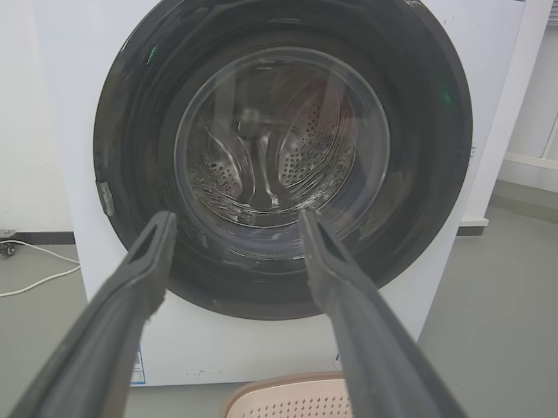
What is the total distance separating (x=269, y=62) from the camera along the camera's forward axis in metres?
0.40

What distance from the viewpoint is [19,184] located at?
93.0 cm

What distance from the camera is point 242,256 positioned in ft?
1.67

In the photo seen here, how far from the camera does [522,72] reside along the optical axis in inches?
43.16

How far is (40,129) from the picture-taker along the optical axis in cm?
86.8

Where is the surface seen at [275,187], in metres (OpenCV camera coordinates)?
(-0.008, -0.035, 0.515)

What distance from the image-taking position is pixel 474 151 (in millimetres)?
494

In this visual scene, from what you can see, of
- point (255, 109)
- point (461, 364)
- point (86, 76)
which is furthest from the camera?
point (461, 364)

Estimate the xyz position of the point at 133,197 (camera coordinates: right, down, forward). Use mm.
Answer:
(-193, -15, 403)

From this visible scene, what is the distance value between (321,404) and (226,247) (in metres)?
0.32

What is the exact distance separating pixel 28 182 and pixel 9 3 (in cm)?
51.6

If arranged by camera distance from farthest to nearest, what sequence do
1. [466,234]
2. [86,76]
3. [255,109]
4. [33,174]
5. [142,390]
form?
[466,234], [33,174], [142,390], [255,109], [86,76]

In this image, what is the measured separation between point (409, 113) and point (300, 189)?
0.619ft

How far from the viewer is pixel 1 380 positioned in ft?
1.95

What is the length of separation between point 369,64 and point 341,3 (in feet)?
0.26

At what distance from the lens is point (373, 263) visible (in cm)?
50.8

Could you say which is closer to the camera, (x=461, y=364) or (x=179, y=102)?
(x=179, y=102)

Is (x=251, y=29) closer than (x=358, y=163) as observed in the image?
Yes

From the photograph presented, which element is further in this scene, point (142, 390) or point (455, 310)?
point (455, 310)

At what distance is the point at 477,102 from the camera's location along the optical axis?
0.46m

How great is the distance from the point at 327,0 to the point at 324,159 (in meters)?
0.22

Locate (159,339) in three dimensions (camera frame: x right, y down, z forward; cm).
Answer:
(-21.4, 23.3, 55.1)

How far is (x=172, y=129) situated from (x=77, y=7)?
0.560 feet
